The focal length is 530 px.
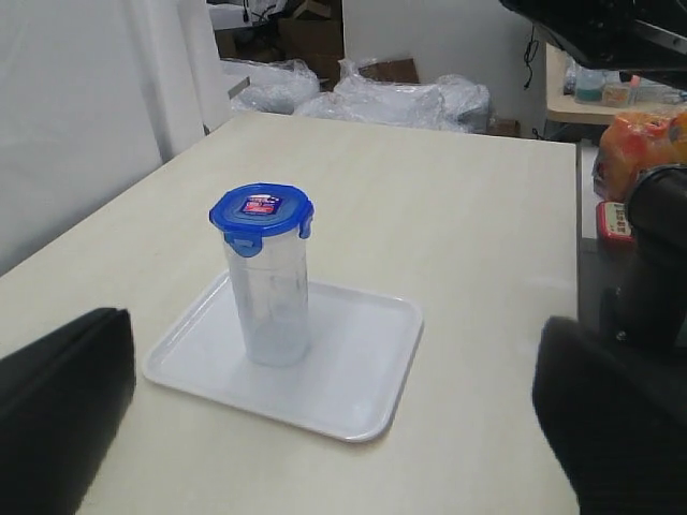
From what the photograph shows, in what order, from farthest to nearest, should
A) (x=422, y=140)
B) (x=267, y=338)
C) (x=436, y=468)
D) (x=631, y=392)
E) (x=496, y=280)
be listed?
(x=422, y=140) > (x=496, y=280) > (x=267, y=338) > (x=436, y=468) > (x=631, y=392)

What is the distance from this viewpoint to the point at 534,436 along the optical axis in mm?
461

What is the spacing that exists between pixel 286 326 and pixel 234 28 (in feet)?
7.861

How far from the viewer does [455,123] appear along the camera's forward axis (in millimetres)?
1529

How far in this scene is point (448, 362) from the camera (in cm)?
53.5

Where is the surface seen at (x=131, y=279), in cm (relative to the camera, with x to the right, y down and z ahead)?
(-26.5, 5.8, 67.0)

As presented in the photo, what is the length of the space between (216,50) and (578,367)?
39.87 inches

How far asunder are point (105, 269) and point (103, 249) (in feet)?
0.172

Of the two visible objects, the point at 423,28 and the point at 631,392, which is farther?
the point at 423,28

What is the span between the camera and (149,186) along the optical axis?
34.76 inches

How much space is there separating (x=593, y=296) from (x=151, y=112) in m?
0.730

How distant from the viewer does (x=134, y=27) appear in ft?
2.706

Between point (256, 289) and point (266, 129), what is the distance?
65.7cm

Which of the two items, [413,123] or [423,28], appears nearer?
[413,123]

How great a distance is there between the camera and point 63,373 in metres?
0.082

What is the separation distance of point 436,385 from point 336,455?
120 millimetres

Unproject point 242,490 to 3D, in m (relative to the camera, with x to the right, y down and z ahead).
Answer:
(-0.080, 0.207, 0.429)

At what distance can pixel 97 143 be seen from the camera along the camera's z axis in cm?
80.9

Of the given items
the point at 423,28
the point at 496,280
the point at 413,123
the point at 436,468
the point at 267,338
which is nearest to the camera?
the point at 436,468

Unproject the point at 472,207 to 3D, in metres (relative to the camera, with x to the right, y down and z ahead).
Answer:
(0.196, -0.039, 0.787)

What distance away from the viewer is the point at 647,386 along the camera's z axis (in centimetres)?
7.9

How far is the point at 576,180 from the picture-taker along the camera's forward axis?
2.772ft

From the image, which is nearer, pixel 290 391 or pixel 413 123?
pixel 290 391
